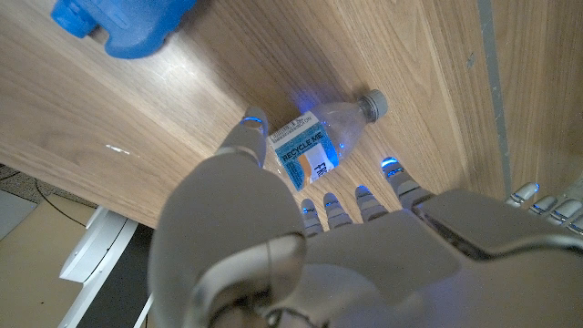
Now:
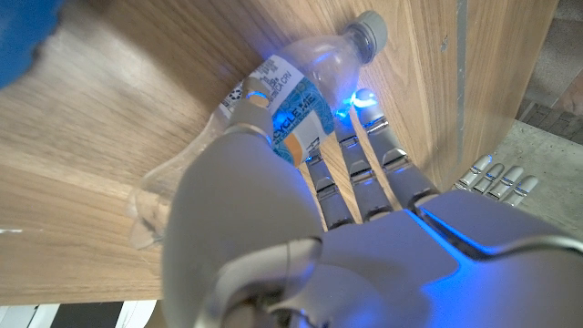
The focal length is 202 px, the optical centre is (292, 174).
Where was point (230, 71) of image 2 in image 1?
[273, 64]
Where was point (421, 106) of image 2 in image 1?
[449, 119]
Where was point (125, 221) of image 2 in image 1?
[185, 165]
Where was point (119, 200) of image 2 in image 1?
[185, 147]
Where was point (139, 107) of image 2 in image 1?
[211, 82]
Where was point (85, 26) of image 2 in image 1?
[191, 27]
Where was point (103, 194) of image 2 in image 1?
[177, 140]
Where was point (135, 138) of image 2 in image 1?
[204, 102]
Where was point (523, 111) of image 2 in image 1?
out of view
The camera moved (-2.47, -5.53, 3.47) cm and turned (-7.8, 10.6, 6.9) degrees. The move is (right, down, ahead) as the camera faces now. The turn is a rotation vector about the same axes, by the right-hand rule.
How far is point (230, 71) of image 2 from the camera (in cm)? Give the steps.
In image 1: (273, 64)
Lens distortion: small, but non-square pixels can throw off triangulation
Estimated depth: about 14.8 cm
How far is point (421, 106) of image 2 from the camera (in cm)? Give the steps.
In image 1: (449, 119)
Lens distortion: small
With the camera's turn undone = (449, 119) rotated by (7.8, -10.6, -6.9) degrees = (394, 81)
Shift in x = 394 - 421 = -27 px
Pixels from centre = 394 - 292 = 102 px
Depth = (focal length * move right - pixels from centre * move ahead) / shift = (202 * (-2.47) - 102 * 3.47) / (-27) = (-498.94 - 353.94) / (-27) = -852.88 / (-27) = 31.6 cm
